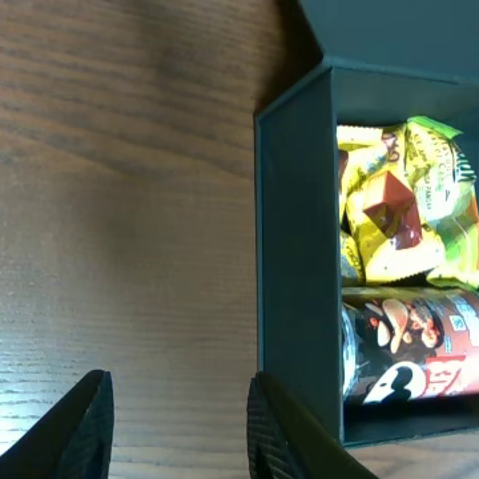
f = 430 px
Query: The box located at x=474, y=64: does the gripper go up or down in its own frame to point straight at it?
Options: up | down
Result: up
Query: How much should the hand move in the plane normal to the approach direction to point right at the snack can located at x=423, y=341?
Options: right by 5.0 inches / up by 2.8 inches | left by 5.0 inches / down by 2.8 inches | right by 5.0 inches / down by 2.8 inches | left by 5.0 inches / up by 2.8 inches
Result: right by 5.0 inches / down by 2.8 inches
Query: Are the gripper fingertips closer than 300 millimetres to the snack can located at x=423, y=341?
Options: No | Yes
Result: Yes
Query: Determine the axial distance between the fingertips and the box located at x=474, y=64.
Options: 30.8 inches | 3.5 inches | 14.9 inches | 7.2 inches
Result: 7.2 inches
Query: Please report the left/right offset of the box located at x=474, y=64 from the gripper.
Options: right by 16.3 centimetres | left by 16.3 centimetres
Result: right by 16.3 centimetres
